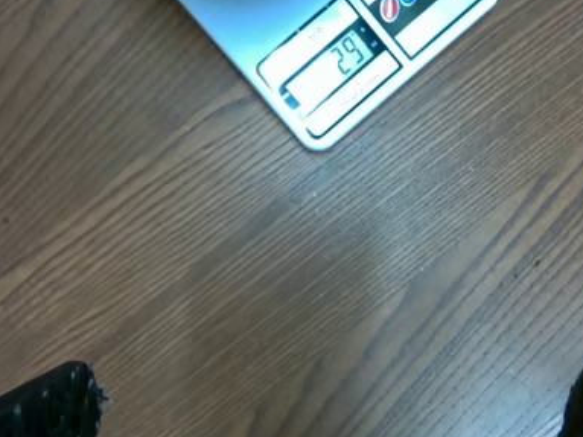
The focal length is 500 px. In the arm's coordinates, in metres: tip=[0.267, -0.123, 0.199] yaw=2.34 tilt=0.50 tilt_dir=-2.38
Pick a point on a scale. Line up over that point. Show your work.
Scale: at (329, 31)
Where the gripper would land: (337, 287)
Gap right in the picture: about -0.006 m
Gap up in the picture: about 0.149 m
Picture right, in the arm's axes = (cos(yaw), sin(yaw)) = (cos(2.34), sin(2.34)) = (-0.696, 0.718)
Picture up, in the arm's axes = (-sin(yaw), cos(yaw)) = (-0.718, -0.696)
Move = gap right * picture right + gap up * picture up = -0.006 * (-0.696, 0.718) + 0.149 * (-0.718, -0.696) = (-0.103, -0.108) m
Goal = tip + move = (0.267, -0.123) + (-0.103, -0.108) = (0.164, -0.231) m
Distance to move = sqrt((-0.103)^2 + (-0.108)^2) = 0.149 m
Lined up before moving (within 0.02 m)? 0.149 >= 0.02, so no
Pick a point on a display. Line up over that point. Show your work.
Display: at (349, 54)
Where the gripper would land: (337, 287)
Gap right in the picture: about 0.006 m
Gap up in the picture: about 0.137 m
Picture right, in the arm's axes = (cos(yaw), sin(yaw)) = (cos(2.34), sin(2.34)) = (-0.696, 0.718)
Picture up, in the arm's axes = (-sin(yaw), cos(yaw)) = (-0.718, -0.696)
Move = gap right * picture right + gap up * picture up = 0.006 * (-0.696, 0.718) + 0.137 * (-0.718, -0.696) = (-0.103, -0.091) m
Goal = tip + move = (0.267, -0.123) + (-0.103, -0.091) = (0.164, -0.214) m
Distance to move = sqrt((-0.103)^2 + (-0.091)^2) = 0.137 m
Lined up before moving (within 0.02 m)? 0.137 >= 0.02, so no
